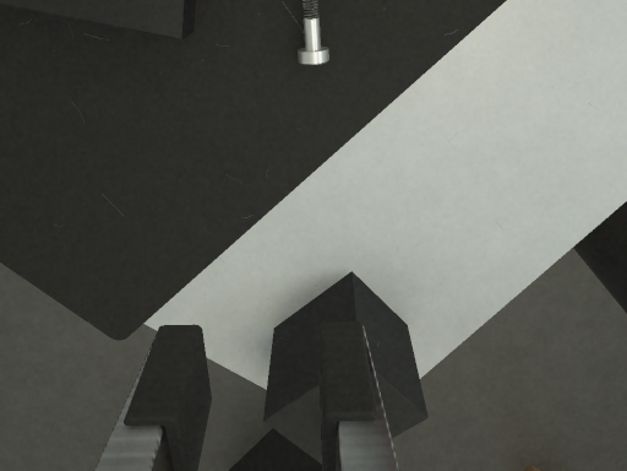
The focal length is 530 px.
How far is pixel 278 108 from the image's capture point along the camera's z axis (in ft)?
1.144

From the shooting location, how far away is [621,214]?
1.547ft

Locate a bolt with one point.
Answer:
(312, 37)

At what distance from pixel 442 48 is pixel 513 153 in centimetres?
9.0

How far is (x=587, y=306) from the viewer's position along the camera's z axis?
4.936 feet

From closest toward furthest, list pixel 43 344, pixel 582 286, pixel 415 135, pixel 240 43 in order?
pixel 240 43 < pixel 415 135 < pixel 582 286 < pixel 43 344

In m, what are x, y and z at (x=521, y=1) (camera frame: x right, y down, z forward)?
(0.124, -0.140, 0.316)

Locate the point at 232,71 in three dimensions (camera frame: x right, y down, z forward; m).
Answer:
(-0.052, -0.104, 0.337)

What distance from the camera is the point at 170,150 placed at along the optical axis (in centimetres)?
36.4

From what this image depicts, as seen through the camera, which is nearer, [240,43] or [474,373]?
[240,43]

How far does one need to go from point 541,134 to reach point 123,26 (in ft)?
0.889

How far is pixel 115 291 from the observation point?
423 millimetres

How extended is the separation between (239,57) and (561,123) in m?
0.216

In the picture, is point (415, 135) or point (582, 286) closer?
point (415, 135)

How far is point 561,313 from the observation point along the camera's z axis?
1.518 meters

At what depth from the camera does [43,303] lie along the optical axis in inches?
59.87

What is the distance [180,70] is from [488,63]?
195mm

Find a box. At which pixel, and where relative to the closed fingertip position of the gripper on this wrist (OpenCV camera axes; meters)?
(301,364), offset (0.003, 0.062, 0.253)

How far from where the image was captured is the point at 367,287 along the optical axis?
0.416m
